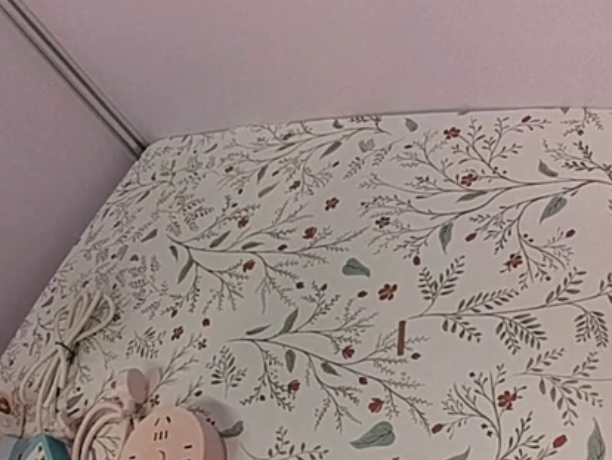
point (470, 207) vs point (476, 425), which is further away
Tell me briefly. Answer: Looks like point (470, 207).
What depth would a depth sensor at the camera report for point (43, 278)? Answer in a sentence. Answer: It's about 0.807 metres away.
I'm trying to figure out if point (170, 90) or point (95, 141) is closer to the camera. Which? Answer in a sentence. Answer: Point (170, 90) is nearer.
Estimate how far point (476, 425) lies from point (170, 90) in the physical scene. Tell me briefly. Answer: Looks like 0.656 metres.
